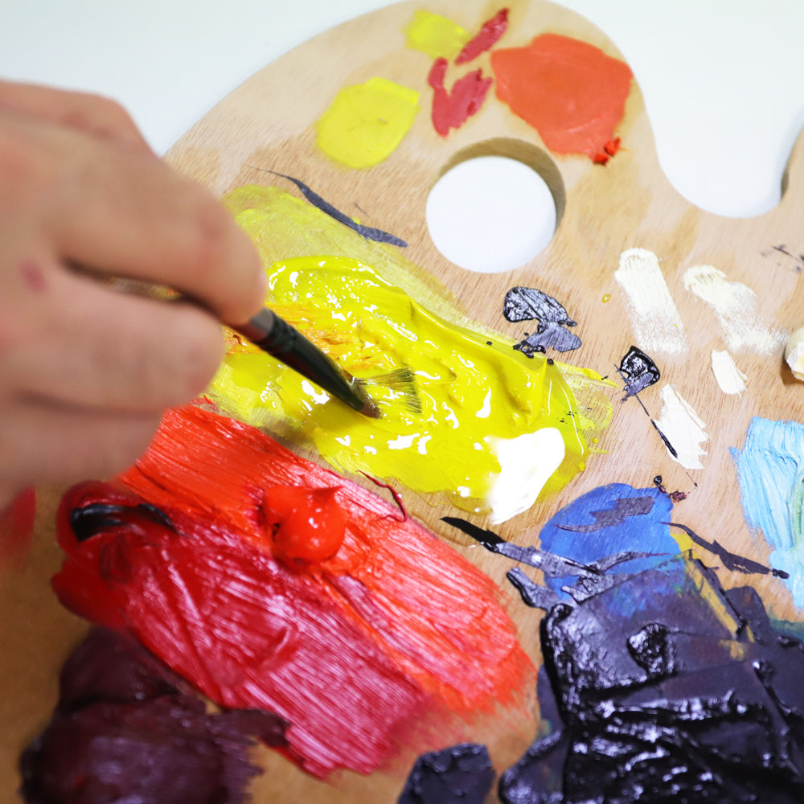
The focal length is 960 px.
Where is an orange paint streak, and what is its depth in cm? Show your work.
Pixel: (565, 93)
Endpoints: (498, 50), (618, 140)
Apparent span = √((618 − 498)² + (140 − 50)²) = 150 px
Physical span ≈ 3.9 cm
Depth = focal length × physical span ÷ apparent span = 960 × 3.9 ÷ 150 = 25.0 cm
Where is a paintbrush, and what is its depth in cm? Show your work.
Pixel: (290, 351)
Endpoints: (71, 267), (420, 407)
Apparent span = √((420 − 71)² + (407 − 267)²) = 376 px
Physical span ≈ 7.6 cm
Depth = focal length × physical span ÷ apparent span = 960 × 7.6 ÷ 376 = 19.4 cm
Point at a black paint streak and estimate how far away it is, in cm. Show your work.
Pixel: (338, 213)
Endpoints: (250, 165), (404, 247)
Apparent span = √((404 − 250)² + (247 − 165)²) = 174 px
Physical span ≈ 4.2 cm
Depth = focal length × physical span ÷ apparent span = 960 × 4.2 ÷ 174 = 23.2 cm
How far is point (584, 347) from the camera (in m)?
0.228
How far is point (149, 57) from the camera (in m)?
0.287
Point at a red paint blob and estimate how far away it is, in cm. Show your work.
Pixel: (281, 613)
Endpoints: (72, 490), (519, 703)
Apparent span = √((519 − 72)² + (703 − 490)²) = 495 px
Physical span ≈ 10.0 cm
Depth = focal length × physical span ÷ apparent span = 960 × 10.0 ÷ 495 = 19.4 cm
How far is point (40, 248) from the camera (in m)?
0.143
